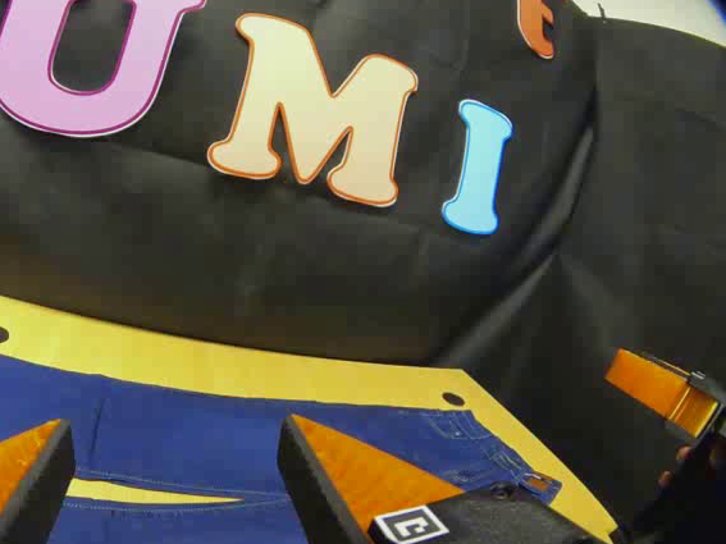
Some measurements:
how far away is point column 161, row 494 from the camera in this shot
Answer: It's roughly 30.0 cm from the lens.
Now find how far point column 411, row 412 is from point column 392, row 14.
Answer: Somewhere around 76.2 cm.
How much distance separates the camera from point column 392, row 14?
Answer: 61.3 cm.
How far into the scene is point column 278, row 17, counting from the camera?
Answer: I'd say 52.3 cm.
Distance of point column 483, row 351 from the lens?
Answer: Roughly 91.7 cm.
